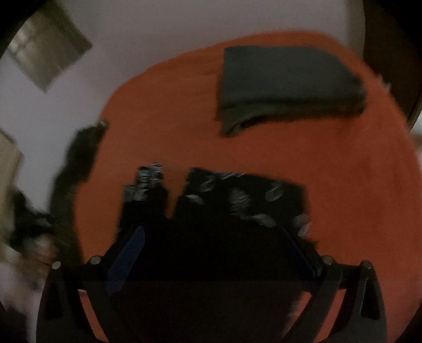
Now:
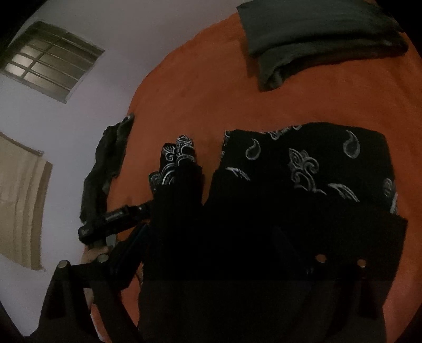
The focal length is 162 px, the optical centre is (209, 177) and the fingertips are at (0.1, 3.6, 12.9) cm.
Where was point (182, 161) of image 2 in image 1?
[155, 184]
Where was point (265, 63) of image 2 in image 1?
[230, 115]
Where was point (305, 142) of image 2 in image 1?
[243, 185]
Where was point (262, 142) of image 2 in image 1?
[215, 179]
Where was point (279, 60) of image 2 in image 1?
[242, 116]
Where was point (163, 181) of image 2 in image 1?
[136, 196]
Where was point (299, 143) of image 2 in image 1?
[238, 187]
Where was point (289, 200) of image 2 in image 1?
[227, 222]
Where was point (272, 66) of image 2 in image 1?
[235, 120]
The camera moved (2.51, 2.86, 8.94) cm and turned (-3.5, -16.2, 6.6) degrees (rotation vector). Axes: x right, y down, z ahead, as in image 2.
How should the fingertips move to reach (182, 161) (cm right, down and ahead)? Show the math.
Same point in image 1: (155, 184)
Lens distortion: too large to triangulate
Depth by eye ≈ 24.5 cm
Right of the camera = (x - centre x) * depth / focal length = (182 - 209) * 24.5 / 162 = -4.1 cm
Down from the camera = (y - centre y) * depth / focal length = (161 - 177) * 24.5 / 162 = -2.4 cm
From the fingertips = (right, down, depth) - fingertips = (-4.1, -2.4, 24.5) - (0.1, 3.6, 12.9) = (-4.2, -6.0, 11.6) cm
If I closed now, would that point be between the fingertips? no
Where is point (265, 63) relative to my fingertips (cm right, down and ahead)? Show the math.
Same point in image 1: (230, 115)
Lens distortion: too large to triangulate
Depth by eye ≈ 21.3 cm
Right of the camera ≈ 9.5 cm
Down from the camera ≈ -19.4 cm
From the fingertips = (right, down, depth) - fingertips = (9.5, -19.4, 21.3) - (0.1, 3.6, 12.9) = (9.4, -23.0, 8.4) cm
If I closed now, would that point be between the fingertips? no
